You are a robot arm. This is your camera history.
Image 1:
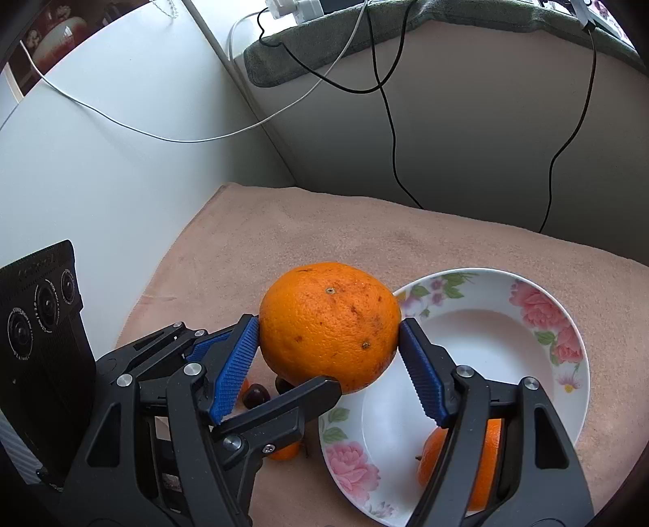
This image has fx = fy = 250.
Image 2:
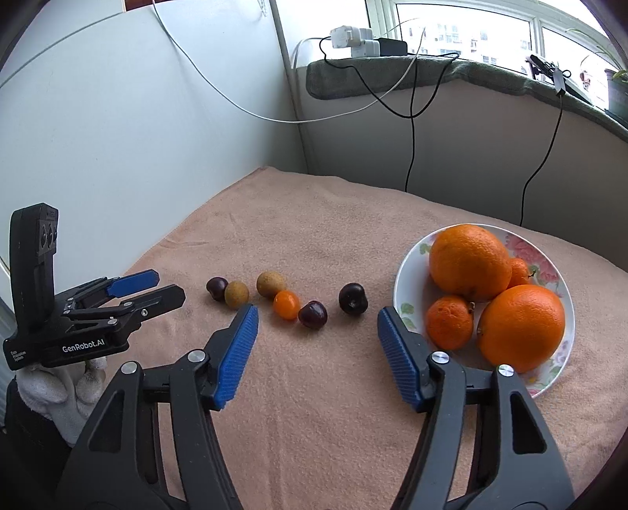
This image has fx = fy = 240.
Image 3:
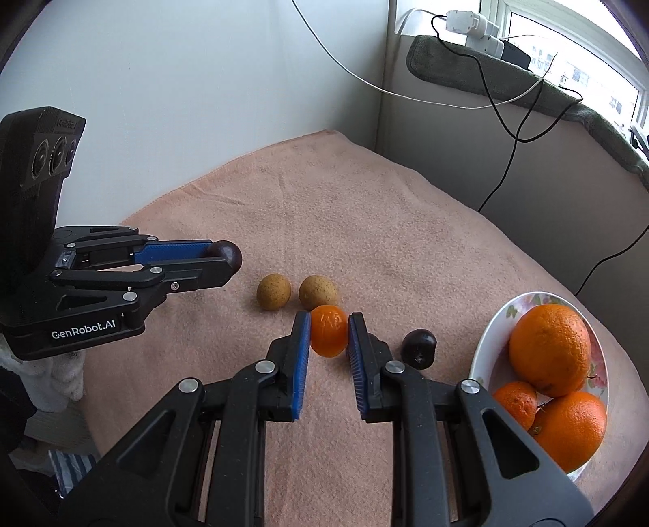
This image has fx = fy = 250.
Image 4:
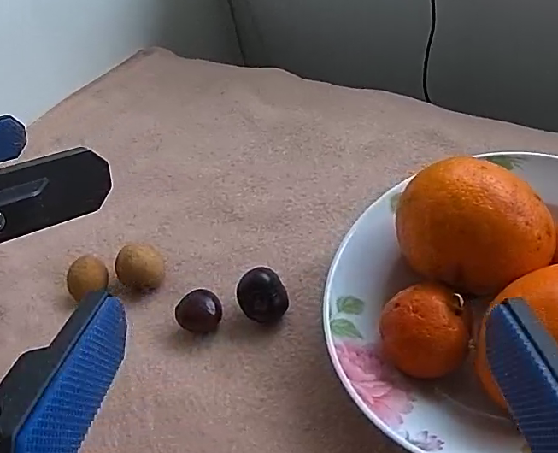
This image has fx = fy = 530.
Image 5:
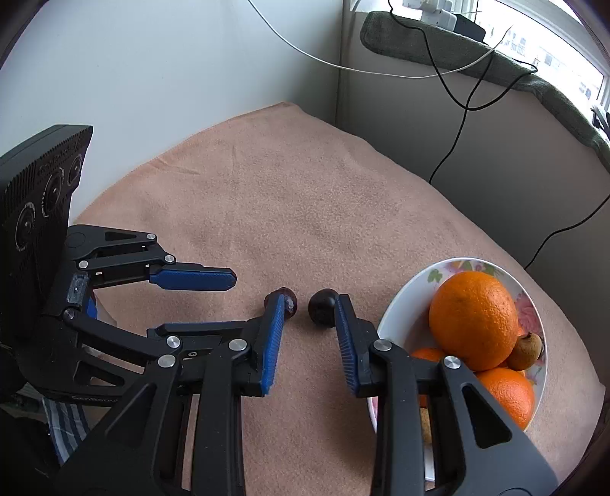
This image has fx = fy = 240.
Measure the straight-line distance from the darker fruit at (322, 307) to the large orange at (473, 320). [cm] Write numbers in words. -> ten centimetres
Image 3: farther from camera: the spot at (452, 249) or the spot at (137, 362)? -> the spot at (452, 249)
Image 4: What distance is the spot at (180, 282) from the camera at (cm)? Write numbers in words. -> thirty centimetres
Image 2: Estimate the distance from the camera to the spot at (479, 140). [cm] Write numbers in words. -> thirty centimetres
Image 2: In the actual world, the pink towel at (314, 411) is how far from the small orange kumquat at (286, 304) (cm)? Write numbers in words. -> ten centimetres
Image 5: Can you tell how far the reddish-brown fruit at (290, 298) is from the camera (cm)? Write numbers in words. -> sixteen centimetres
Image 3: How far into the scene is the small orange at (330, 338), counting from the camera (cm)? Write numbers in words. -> twelve centimetres
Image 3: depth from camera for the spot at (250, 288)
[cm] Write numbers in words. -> nineteen centimetres
